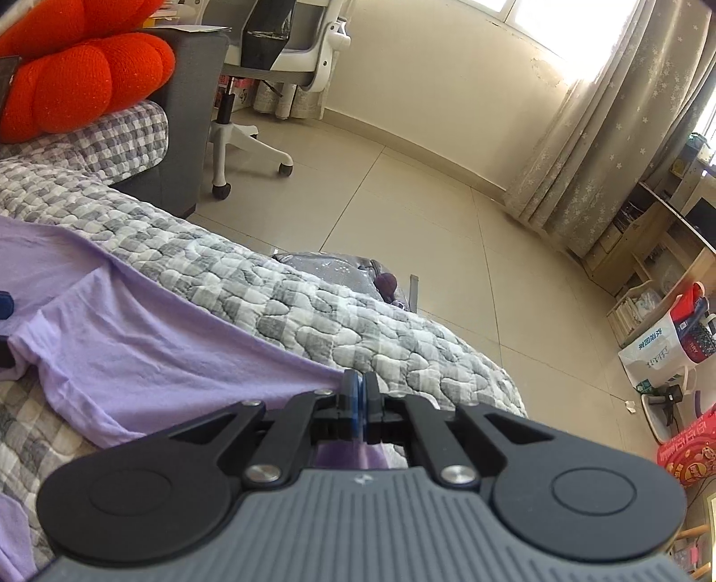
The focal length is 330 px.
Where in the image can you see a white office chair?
(251,134)

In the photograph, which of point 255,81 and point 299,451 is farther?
point 255,81

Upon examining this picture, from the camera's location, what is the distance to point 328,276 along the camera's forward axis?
0.596m

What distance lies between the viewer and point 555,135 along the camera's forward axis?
1431 mm

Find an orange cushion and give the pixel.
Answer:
[81, 76]

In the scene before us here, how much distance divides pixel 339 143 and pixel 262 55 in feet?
3.269

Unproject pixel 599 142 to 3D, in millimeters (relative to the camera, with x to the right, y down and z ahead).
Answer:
(1343, -872, 1360)

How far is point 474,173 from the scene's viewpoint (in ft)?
6.146

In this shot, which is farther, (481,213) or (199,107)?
(481,213)

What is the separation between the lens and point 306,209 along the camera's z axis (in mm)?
1091

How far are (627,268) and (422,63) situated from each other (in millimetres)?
1779

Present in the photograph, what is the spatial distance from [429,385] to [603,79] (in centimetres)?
192.8

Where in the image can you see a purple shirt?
(134,349)

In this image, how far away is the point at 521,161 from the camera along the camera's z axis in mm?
1769

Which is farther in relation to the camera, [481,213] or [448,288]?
[481,213]

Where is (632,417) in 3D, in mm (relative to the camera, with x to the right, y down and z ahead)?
(1114, 493, 953)

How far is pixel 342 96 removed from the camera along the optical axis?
1.767 m

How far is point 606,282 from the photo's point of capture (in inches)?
67.25

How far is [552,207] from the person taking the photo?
1654 mm

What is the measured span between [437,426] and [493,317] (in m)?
1.061
